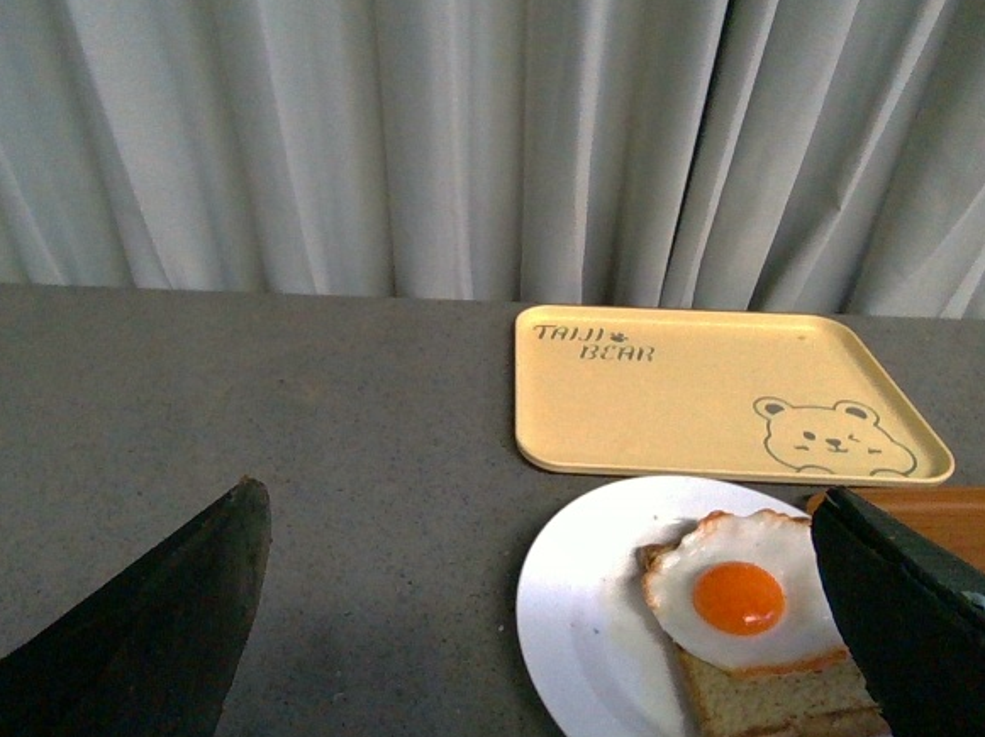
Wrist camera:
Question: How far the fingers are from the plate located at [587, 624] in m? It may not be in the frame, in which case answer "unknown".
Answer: 0.289

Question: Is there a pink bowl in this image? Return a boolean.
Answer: false

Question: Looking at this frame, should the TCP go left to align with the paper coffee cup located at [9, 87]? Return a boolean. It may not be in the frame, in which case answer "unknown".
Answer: unknown

